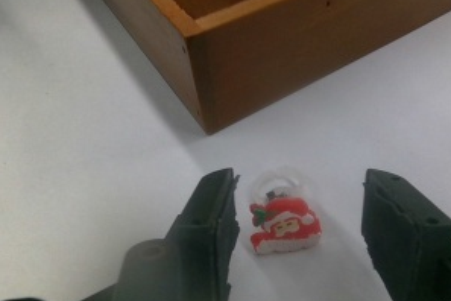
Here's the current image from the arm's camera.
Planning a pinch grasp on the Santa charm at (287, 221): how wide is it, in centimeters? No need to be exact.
About 2 cm across.
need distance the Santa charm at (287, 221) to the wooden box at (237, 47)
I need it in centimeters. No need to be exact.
Close to 6 cm.
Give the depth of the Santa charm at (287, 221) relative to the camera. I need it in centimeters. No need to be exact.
About 11 cm from the camera.
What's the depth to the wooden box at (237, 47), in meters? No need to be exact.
I'd say 0.12 m.
